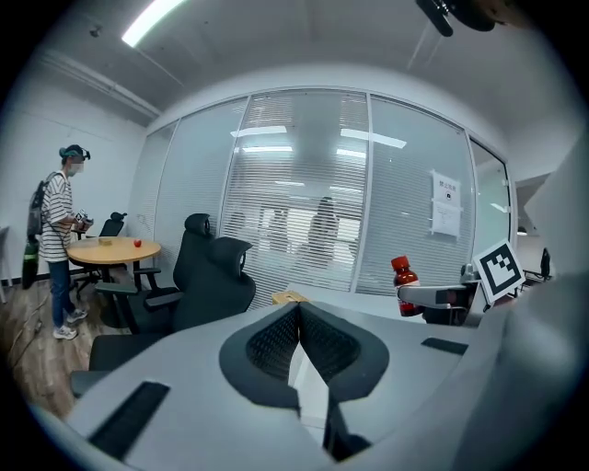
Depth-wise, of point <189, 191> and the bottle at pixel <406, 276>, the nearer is the bottle at pixel <406, 276>.
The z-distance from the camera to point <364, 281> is 85 centimeters.
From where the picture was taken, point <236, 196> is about 100 centimeters away.
